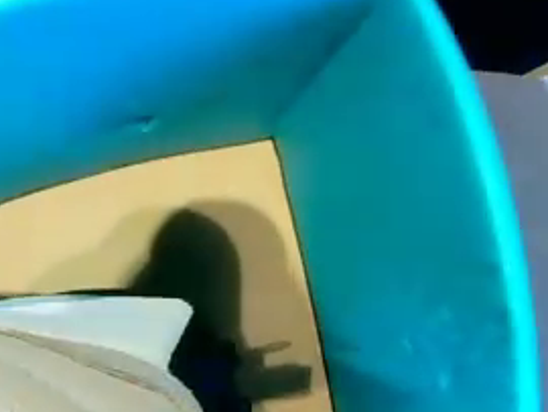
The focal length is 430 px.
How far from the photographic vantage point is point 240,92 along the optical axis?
6.47 inches

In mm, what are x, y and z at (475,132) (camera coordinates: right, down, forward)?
(50, -21, 99)

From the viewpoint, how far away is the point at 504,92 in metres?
0.311

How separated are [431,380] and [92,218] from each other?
16.6 centimetres

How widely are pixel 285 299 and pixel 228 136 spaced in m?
0.087

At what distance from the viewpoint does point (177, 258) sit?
0.204m

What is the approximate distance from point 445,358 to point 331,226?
0.079 metres

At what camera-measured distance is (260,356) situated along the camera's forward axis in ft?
0.673

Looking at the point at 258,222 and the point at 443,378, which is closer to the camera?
the point at 443,378

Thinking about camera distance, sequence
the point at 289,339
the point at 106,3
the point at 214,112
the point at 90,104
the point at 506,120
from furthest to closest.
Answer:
the point at 506,120, the point at 289,339, the point at 214,112, the point at 90,104, the point at 106,3

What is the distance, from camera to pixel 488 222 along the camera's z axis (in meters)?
0.098

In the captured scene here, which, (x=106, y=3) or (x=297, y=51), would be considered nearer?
(x=106, y=3)

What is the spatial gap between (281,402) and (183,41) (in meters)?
0.174

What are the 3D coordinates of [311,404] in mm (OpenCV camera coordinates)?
(22, 103, 207)

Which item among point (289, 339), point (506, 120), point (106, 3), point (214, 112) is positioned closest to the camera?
point (106, 3)

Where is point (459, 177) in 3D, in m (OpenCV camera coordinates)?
(0.048, -0.009, 0.105)

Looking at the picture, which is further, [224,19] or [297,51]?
[297,51]

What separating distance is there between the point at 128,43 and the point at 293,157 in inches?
4.38

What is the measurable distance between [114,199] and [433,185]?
14.9 cm

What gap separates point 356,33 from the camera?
0.132 metres

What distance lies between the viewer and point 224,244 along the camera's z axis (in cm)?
21.2

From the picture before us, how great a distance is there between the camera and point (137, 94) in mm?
141

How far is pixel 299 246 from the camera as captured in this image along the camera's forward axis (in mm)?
223
